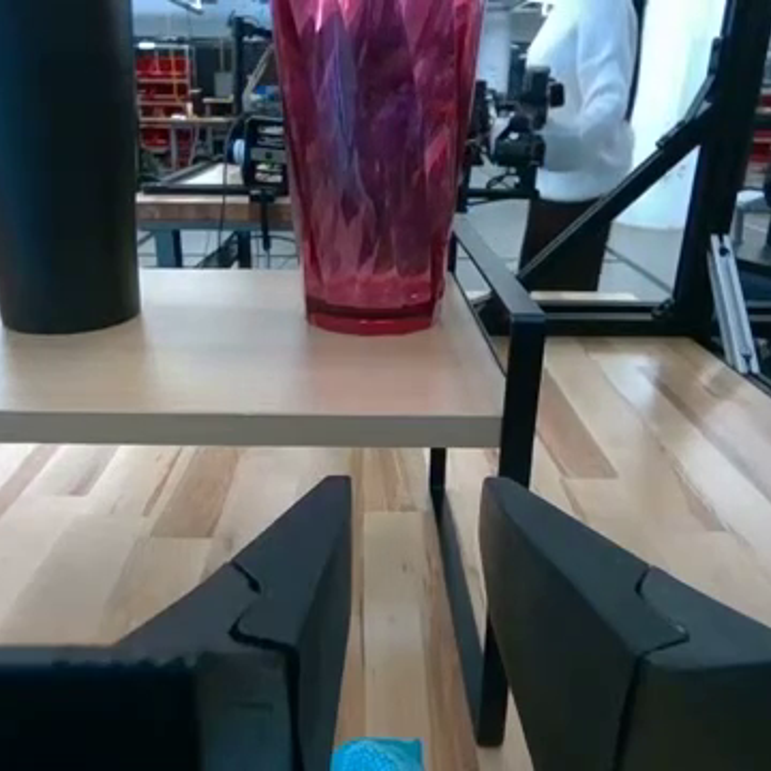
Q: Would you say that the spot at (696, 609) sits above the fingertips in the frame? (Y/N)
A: N.
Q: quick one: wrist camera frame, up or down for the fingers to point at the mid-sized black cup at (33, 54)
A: Up.
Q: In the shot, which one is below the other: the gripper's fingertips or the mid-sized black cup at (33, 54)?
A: The gripper's fingertips.
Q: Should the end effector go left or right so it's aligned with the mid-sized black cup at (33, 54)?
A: Left.
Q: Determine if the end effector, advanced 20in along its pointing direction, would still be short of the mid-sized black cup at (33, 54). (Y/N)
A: N.
